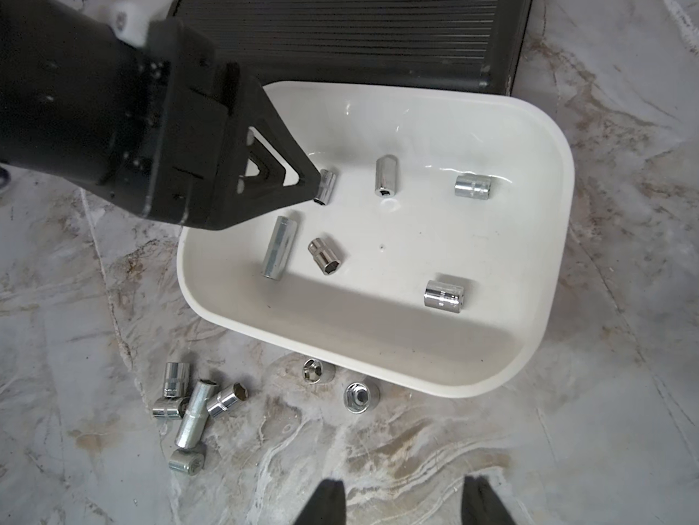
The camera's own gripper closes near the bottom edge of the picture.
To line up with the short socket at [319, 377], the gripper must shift left.
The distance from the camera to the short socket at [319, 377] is 26.5 centimetres.
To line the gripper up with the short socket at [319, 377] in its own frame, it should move 6.3 centimetres to the left and 8.4 centimetres down.
